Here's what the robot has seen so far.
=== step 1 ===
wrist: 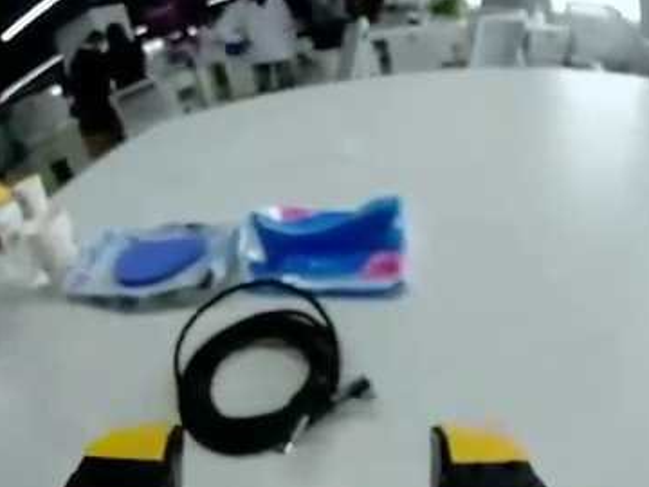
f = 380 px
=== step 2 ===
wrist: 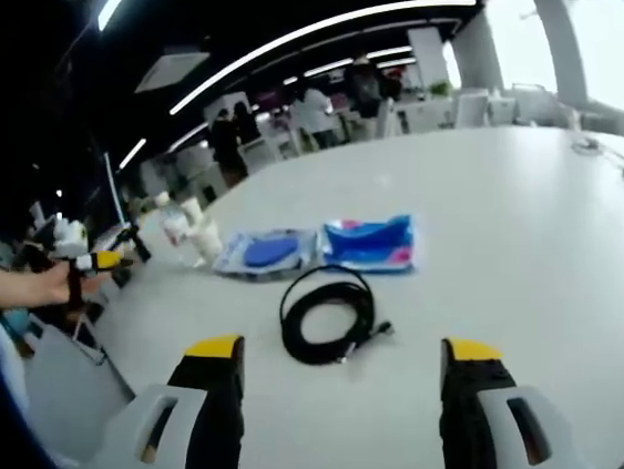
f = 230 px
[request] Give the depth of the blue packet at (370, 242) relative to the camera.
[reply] 305 millimeters.
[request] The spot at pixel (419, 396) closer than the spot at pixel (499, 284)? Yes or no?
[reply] Yes.
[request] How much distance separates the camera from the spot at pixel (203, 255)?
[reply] 441 millimeters.
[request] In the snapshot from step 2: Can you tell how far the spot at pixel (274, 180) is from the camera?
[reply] 911 millimeters.
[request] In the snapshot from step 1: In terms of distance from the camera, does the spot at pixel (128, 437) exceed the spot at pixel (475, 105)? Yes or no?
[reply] No.
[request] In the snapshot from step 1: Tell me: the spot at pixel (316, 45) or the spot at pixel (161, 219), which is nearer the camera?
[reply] The spot at pixel (161, 219).
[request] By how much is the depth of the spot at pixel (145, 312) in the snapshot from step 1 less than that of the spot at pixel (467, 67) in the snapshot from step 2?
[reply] 3036 millimeters.
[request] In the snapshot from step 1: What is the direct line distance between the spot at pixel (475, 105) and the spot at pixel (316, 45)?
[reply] 2293 millimeters.
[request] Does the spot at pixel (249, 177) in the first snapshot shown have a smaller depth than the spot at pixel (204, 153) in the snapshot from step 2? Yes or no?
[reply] Yes.
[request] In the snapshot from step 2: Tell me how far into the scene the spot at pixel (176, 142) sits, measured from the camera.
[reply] 4296 millimeters.
